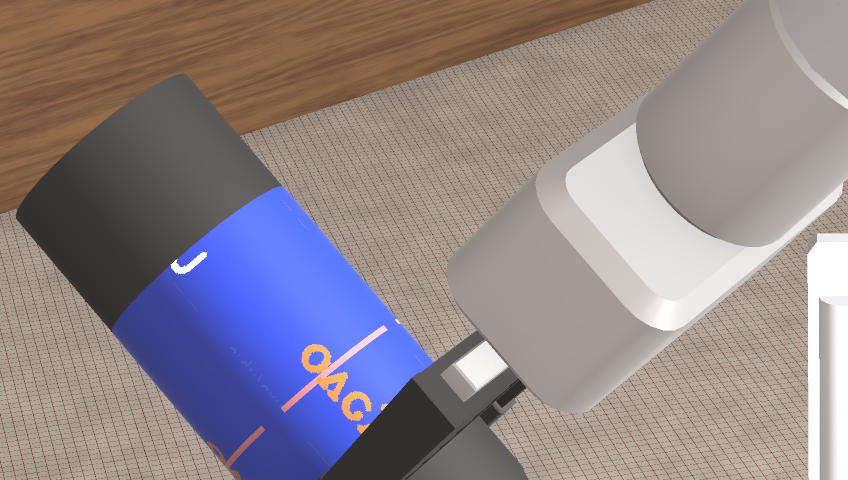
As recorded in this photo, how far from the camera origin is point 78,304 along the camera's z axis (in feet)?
12.662

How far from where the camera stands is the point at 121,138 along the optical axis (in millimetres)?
863

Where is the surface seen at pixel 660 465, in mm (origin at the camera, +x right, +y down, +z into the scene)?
(243, 232, 3417)

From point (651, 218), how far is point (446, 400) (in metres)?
0.064

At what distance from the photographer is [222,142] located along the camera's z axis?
2.872ft

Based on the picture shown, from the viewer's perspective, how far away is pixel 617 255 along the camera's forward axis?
0.753 meters

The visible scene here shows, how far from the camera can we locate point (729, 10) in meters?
4.667

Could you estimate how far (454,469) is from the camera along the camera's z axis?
856 mm

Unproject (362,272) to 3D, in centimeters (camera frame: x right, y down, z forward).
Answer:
(-7.2, 3.8, 390.2)

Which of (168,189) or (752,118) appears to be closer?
(752,118)

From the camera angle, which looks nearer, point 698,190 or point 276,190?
point 698,190

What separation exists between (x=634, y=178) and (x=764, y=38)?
0.050 m

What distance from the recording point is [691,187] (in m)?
0.765

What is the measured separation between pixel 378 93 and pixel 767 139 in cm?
369.6

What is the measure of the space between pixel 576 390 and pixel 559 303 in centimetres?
2.3

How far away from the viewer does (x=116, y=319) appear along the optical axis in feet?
2.867

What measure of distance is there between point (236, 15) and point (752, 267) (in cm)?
350.4

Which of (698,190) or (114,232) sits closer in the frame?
(698,190)

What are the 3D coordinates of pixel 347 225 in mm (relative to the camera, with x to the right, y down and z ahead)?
(-93, -18, 4033)

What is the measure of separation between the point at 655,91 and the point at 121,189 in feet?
0.517

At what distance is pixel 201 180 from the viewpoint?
2.836 feet
